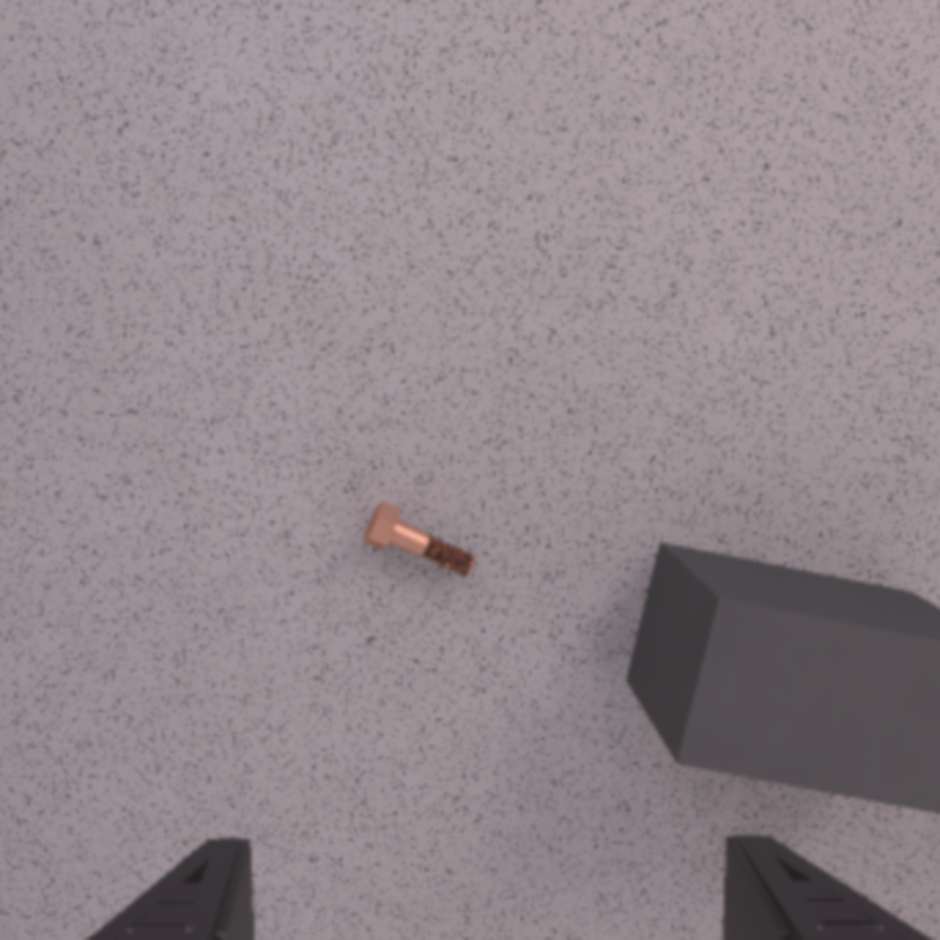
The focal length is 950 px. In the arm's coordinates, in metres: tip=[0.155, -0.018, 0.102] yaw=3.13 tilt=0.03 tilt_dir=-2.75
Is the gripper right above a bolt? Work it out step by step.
Bolt: at (415, 541)
Spot straight below the gripper: (427, 554)
Error right in the image ≈ -0.004 m
Error up in the image ≈ 0.004 m
Image right, in the arm's axes = (cos(yaw), sin(yaw)) = (cos(3.13), sin(3.13)) = (-1.000, 0.012)
Image up, in the arm's axes = (-sin(yaw), cos(yaw)) = (-0.012, -1.000)
Move = error right × image right + error up × image up = -0.004 × (-1.000, 0.012) + 0.004 × (-0.012, -1.000) = (0.004, -0.004) m
New position = tip + move = (0.155, -0.018) + (0.004, -0.004) = (0.159, -0.022) m
Distance to move = √(0.004² + (-0.004)²) = 0.006 m
Lined up (within 0.02 m)? 0.006 < 0.02, so yes
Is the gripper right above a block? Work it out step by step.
Block: at (820, 683)
Spot straight below the gripper: (427, 554)
Error right in the image ≈ 0.100 m
Error up in the image ≈ -0.025 m
Image right, in the arm's axes = (cos(yaw), sin(yaw)) = (cos(3.13), sin(3.13)) = (-1.000, 0.012)
Image up, in the arm's axes = (-sin(yaw), cos(yaw)) = (-0.012, -1.000)
Move = error right × image right + error up × image up = 0.100 × (-1.000, 0.012) + (-0.025) × (-0.012, -1.000) = (-0.100, 0.026) m
New position = tip + move = (0.155, -0.018) + (-0.100, 0.026) = (0.055, 0.008) m
Distance to move = √((-0.100)² + 0.026²) = 0.103 m
Lined up (within 0.02 m)? 0.103 ≥ 0.02, so no
